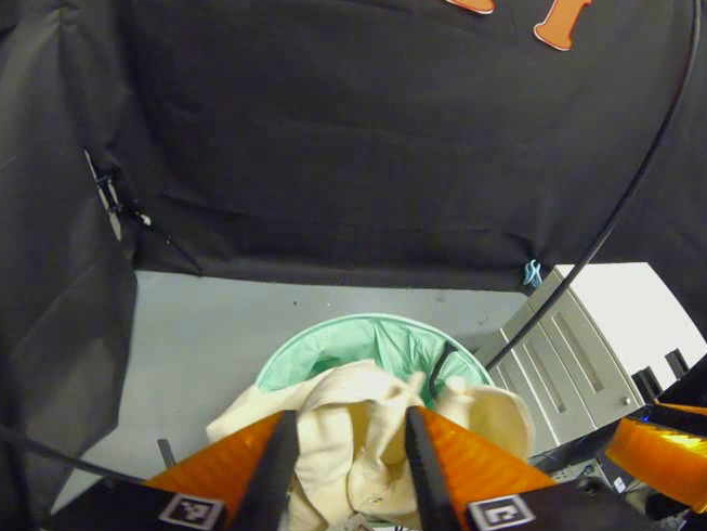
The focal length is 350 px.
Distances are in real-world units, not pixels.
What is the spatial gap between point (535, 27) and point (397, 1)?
0.340 metres

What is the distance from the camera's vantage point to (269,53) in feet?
1.971

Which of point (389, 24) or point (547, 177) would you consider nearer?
point (389, 24)

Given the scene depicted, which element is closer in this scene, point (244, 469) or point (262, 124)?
point (244, 469)

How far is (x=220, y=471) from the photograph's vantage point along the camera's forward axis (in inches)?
3.47

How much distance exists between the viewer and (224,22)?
20.75 inches

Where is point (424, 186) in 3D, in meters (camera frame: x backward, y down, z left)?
(-0.883, -0.236, -0.190)

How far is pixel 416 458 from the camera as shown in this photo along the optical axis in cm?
10.6

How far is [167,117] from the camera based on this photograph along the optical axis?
682 mm

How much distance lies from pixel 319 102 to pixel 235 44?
252mm

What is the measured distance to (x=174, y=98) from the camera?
646 millimetres

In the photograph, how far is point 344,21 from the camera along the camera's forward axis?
561 millimetres

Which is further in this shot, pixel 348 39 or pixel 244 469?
pixel 348 39

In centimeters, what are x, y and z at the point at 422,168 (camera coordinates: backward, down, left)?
(-84.3, -28.1, -17.7)

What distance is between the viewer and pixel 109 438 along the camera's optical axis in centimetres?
61.0

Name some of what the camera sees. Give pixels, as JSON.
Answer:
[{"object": "cream clothes", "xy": [354, 438]}, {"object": "green laundry hamper", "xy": [370, 346]}]

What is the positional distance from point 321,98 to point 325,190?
11.00 inches

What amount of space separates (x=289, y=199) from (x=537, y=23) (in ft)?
2.773
